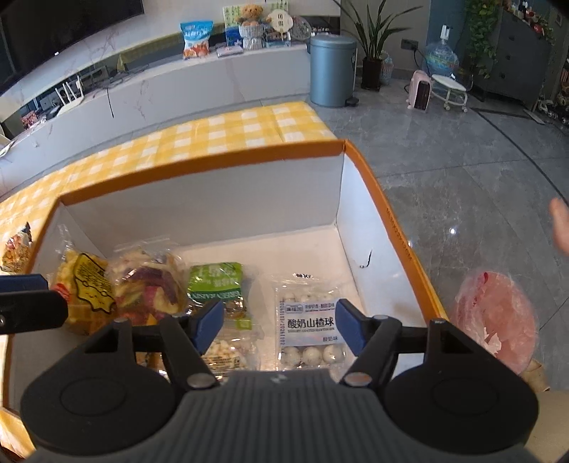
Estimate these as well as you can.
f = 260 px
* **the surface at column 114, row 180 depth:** 7.8 inches
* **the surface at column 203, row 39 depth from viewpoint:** 45.9 inches
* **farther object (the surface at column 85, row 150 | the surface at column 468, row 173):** The surface at column 85, row 150
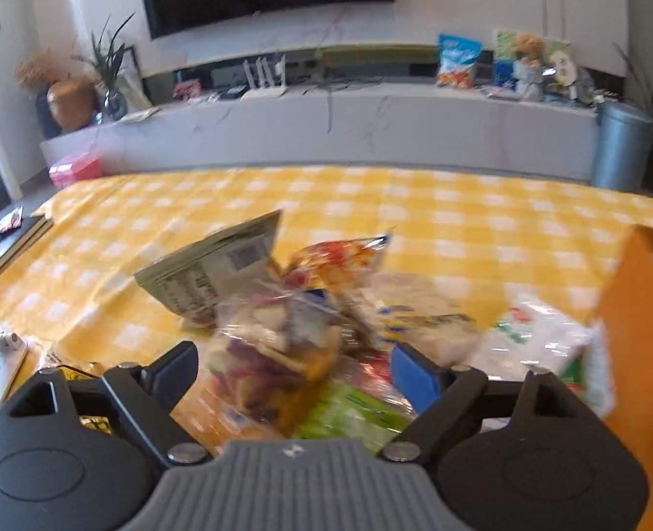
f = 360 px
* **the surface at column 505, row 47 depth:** 48.3 inches
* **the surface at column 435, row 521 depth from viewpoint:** 1.8 inches
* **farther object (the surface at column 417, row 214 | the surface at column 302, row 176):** The surface at column 302, row 176
